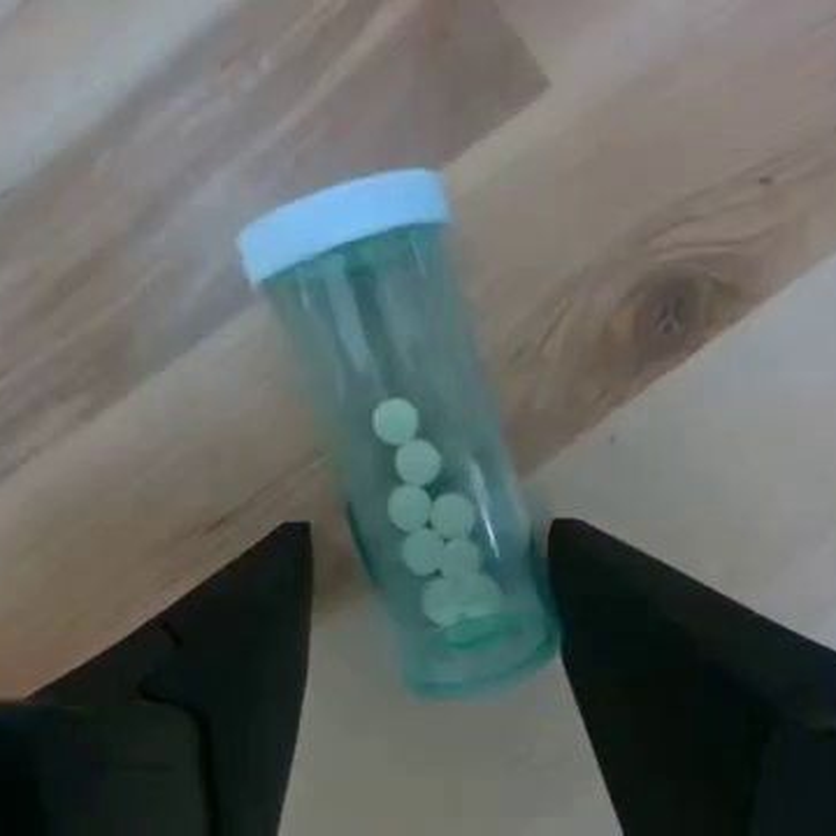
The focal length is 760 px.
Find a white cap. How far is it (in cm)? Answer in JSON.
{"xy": [384, 200], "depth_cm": 9.4}
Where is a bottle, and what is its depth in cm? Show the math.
Location: (342, 254)
Edges: (332, 189), (481, 687)
Apparent size = sqrt((481 - 332)^2 + (687 - 189)^2) = 520 px
True size ≈ 6.7 cm
Depth = focal length * true size / apparent size = 760 * 6.7 / 520 = 9.8 cm
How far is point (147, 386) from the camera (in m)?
0.109
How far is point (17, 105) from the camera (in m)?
0.107
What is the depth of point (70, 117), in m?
0.107
